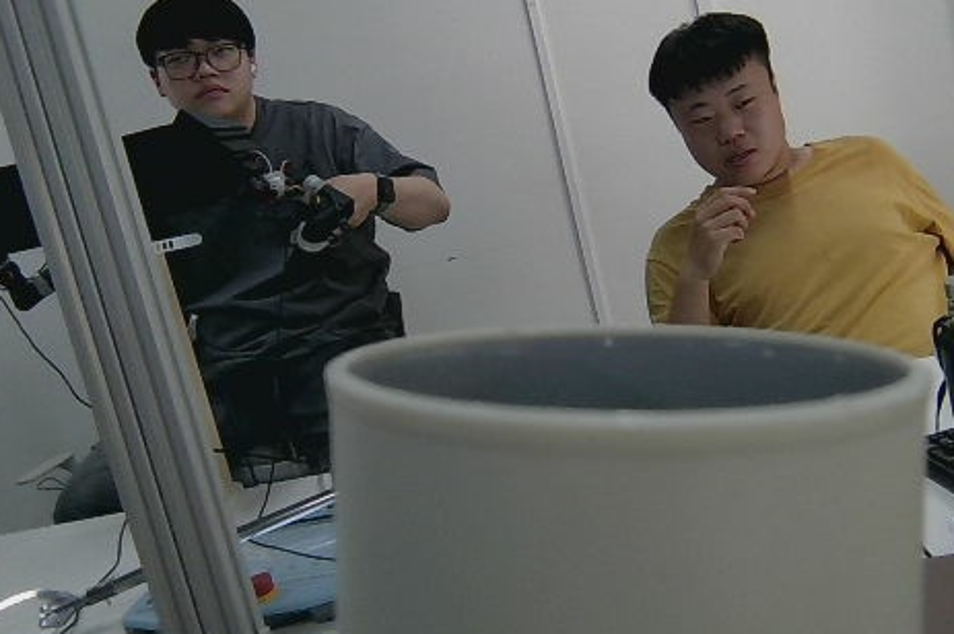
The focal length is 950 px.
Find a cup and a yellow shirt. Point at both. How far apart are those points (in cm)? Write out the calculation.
Cup: pixel (637, 540), depth ≈ 11.1 cm
Yellow shirt: pixel (852, 245), depth ≈ 148.5 cm
Gap across the image ≈ 48.3 cm
Depth gap = 148.5 − 11.1 = 137.4 cm
Straight-line distance = √(gap across the image² + depth gap²) = √(48.3² + 137.4²) = 145.6 cm
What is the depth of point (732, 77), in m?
1.42
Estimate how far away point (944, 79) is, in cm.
240.2
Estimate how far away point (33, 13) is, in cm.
60.7
